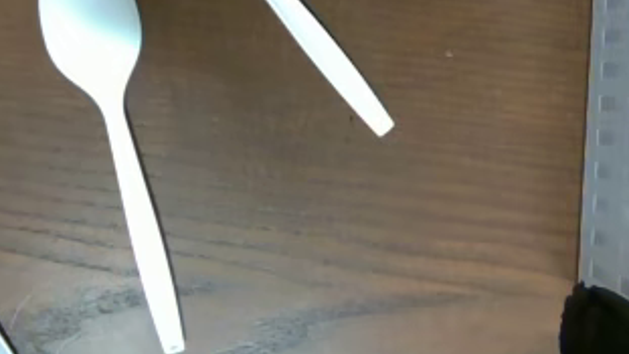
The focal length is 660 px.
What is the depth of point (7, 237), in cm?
25.5
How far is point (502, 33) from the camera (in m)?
0.271
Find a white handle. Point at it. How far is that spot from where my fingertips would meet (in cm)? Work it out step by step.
Where the fingertips would meet: pixel (241, 322), depth ≈ 9.5 cm
White handle: pixel (142, 219), depth ≈ 25.8 cm
Forward = object depth - fingertip depth = 25.8 - 9.5 = 16.3 cm
Right of the fingertips ≈ -4.0 cm
Down from the fingertips ≈ 1.7 cm
Straight-line distance = √(forward² + right² + down²) = √(16.3² + (-4.0)² + 1.7²) = 16.9 cm
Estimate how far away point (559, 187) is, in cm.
27.4
